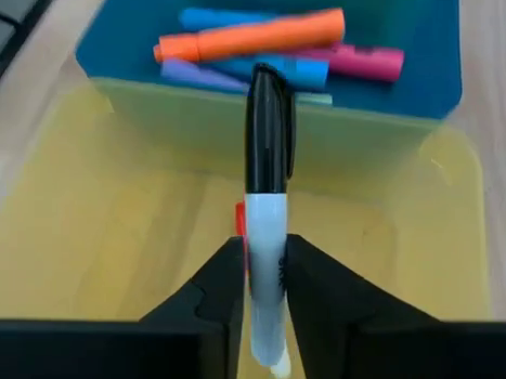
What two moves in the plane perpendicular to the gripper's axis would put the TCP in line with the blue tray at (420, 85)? Right 9.8 cm and up 4.2 cm
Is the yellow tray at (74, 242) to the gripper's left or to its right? Left
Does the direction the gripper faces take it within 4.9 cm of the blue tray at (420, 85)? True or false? False
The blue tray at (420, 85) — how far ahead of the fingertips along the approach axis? 10.8 cm
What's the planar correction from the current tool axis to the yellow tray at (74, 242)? Left 10.0 cm and down 4.4 cm
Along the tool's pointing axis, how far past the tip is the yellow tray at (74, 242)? 8.3 cm
